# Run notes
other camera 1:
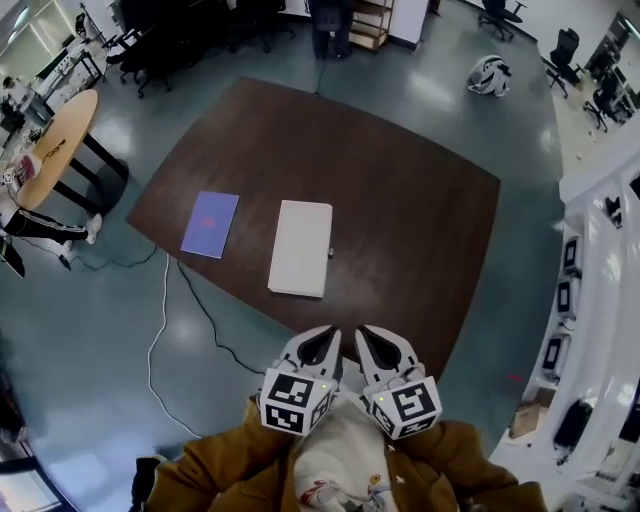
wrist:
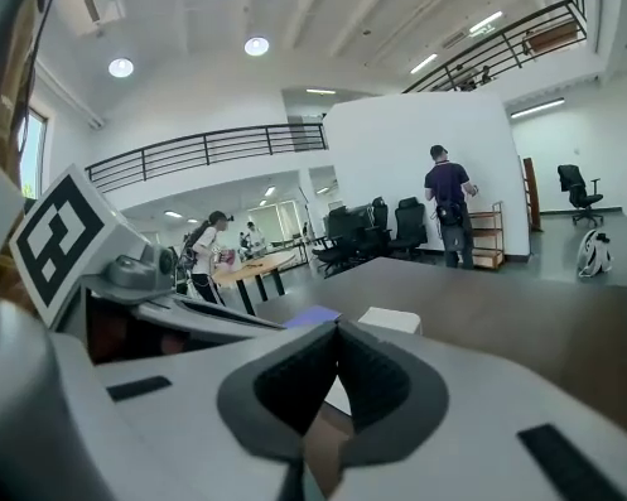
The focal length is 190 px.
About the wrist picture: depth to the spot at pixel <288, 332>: 0.10 m
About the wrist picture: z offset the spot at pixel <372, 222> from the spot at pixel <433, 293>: 2.66 m
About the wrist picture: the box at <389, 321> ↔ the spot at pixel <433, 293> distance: 0.29 m
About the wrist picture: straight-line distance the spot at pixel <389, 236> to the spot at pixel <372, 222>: 0.47 m
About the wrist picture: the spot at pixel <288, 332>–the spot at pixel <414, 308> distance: 0.59 m
